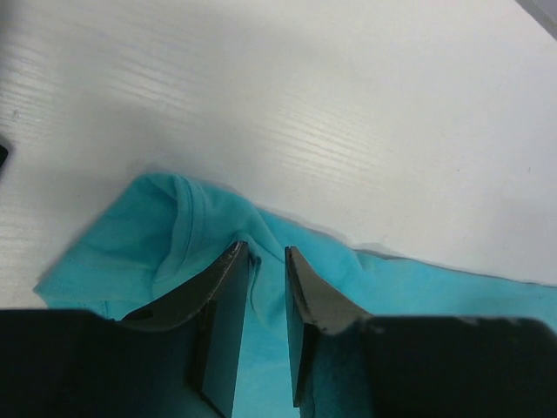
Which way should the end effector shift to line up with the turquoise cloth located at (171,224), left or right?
Left.
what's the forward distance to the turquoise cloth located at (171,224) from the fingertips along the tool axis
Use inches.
0.6 inches.
